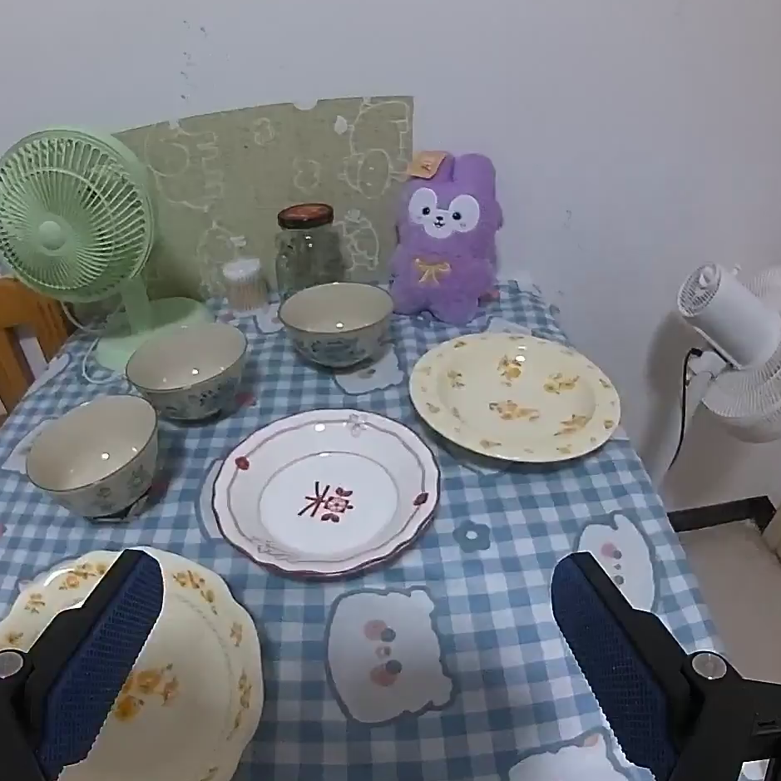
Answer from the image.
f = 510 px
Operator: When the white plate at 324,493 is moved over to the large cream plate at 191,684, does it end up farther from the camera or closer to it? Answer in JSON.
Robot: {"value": "closer"}
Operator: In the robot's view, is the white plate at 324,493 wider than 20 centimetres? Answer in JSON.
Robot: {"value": false}
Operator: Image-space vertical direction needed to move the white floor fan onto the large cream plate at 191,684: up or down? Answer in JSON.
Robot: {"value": "down"}
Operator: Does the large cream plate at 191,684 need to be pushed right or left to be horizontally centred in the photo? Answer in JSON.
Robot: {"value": "right"}
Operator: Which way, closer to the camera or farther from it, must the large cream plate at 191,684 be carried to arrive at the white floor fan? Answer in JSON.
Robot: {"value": "farther"}
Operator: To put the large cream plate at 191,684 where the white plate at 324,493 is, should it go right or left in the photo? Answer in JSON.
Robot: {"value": "right"}
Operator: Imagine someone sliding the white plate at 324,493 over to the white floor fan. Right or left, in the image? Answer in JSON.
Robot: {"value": "right"}
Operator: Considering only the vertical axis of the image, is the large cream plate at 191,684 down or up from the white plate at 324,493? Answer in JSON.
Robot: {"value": "down"}
